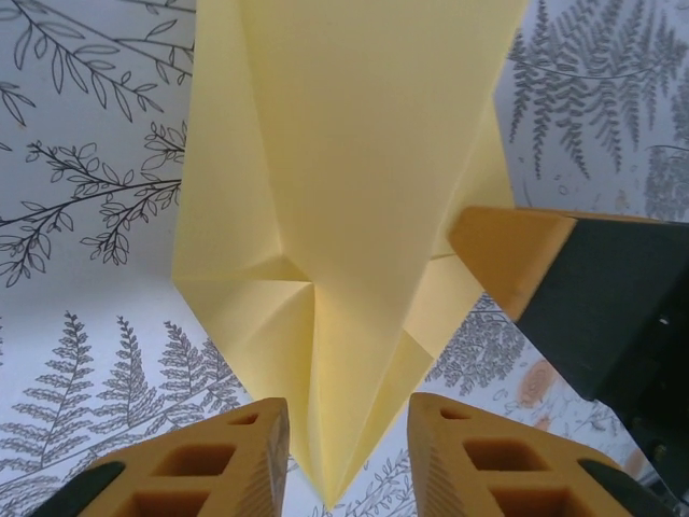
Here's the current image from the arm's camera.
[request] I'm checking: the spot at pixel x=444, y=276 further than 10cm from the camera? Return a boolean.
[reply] True
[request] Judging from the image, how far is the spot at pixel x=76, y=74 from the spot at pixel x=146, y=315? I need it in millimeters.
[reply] 65mm
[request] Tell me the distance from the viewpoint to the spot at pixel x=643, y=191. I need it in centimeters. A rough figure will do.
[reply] 26cm
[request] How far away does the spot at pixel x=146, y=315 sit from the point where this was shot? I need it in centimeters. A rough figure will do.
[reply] 12cm
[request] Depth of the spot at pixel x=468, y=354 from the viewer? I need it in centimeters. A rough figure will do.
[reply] 20cm
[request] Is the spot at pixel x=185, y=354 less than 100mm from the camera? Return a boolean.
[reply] False
